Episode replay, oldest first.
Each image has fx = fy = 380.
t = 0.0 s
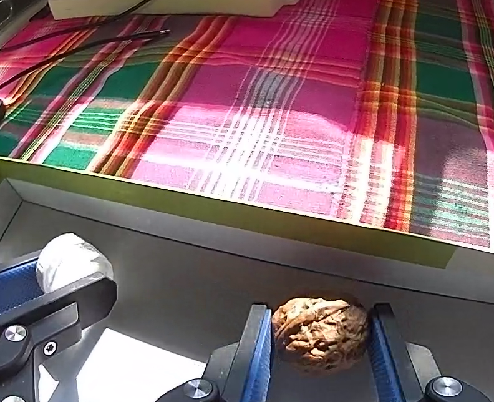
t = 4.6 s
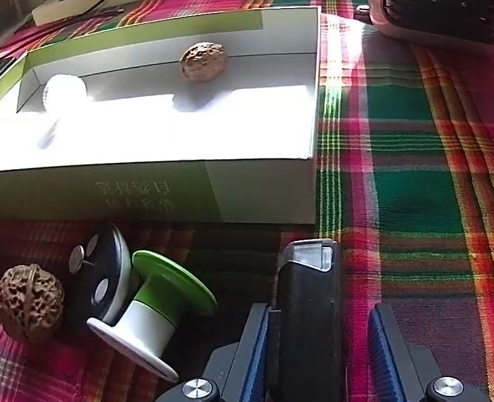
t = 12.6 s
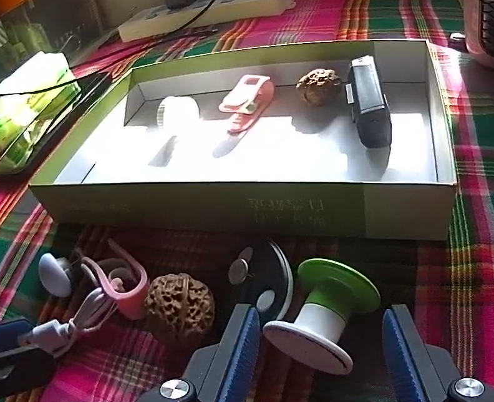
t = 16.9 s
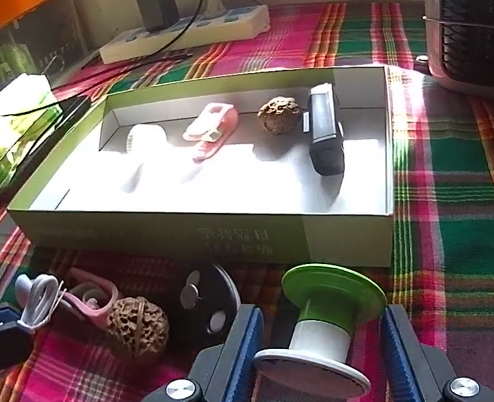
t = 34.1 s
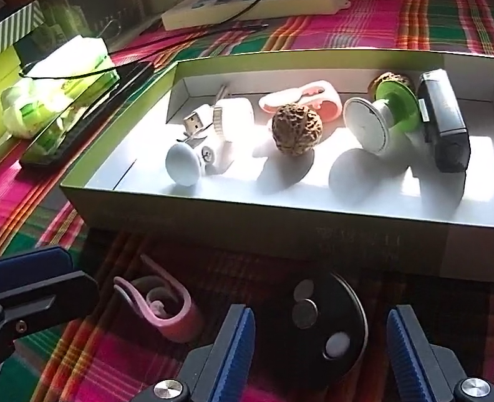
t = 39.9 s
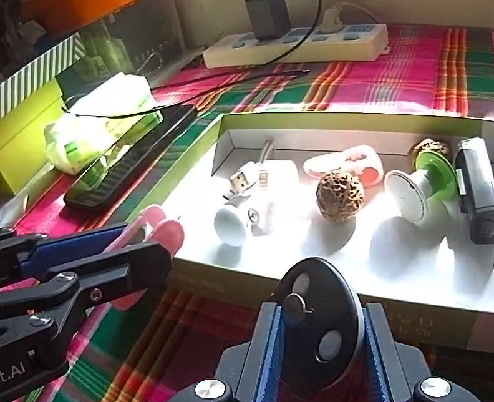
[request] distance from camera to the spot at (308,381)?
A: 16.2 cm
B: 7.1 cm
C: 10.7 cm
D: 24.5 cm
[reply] C
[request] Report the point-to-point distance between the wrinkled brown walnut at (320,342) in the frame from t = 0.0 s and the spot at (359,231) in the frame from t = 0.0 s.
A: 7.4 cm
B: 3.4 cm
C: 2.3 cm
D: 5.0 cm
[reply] B
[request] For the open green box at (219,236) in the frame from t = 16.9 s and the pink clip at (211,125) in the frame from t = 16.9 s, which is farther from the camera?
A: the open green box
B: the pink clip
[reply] B
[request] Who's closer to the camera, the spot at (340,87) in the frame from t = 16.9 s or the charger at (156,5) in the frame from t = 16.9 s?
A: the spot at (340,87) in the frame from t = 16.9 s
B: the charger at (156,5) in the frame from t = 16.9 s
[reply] A
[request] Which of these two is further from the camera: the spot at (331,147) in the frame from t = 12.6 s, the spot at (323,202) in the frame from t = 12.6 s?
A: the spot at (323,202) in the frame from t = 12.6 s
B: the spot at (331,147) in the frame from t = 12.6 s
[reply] B
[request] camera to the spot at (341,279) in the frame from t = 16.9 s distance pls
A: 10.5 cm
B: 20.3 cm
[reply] A
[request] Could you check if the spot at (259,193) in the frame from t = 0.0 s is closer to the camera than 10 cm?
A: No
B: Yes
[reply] A
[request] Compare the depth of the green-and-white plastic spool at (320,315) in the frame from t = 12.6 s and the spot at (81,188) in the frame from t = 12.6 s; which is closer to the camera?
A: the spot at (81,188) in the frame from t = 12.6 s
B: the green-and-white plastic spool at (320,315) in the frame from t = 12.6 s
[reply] B
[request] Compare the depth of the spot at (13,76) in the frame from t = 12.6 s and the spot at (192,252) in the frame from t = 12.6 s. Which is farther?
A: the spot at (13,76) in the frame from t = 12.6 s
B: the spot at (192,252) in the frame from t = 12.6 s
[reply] A
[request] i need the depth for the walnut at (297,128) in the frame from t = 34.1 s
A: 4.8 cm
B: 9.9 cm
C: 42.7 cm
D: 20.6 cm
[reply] D
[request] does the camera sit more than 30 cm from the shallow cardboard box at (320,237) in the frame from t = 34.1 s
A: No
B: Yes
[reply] A
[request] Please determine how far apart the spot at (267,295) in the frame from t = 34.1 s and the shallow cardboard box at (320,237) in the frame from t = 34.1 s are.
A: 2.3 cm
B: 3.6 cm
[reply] B
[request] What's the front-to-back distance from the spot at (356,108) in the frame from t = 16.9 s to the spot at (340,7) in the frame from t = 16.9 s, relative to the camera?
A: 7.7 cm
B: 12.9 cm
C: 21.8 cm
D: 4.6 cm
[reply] C
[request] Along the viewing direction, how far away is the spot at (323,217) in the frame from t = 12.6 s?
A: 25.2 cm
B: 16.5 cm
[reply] B
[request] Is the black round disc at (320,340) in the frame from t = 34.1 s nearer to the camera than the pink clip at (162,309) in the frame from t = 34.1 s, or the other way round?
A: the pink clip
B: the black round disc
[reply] B
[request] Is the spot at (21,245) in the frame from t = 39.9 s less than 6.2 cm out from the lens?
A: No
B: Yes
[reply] A
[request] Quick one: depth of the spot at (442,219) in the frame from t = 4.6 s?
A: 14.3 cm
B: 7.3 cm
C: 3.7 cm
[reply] A
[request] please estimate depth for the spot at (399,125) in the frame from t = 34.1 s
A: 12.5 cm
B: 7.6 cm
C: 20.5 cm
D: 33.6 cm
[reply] C
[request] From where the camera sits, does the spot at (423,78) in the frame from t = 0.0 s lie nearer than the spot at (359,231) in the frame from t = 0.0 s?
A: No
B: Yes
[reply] A
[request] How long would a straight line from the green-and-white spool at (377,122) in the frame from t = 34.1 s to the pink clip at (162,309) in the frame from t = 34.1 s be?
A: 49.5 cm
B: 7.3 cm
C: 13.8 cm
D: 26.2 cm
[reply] C
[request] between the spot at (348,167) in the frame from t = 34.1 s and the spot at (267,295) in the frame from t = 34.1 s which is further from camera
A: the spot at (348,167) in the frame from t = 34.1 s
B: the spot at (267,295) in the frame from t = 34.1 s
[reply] A
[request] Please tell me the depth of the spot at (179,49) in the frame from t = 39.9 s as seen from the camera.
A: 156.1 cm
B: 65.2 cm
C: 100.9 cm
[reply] B
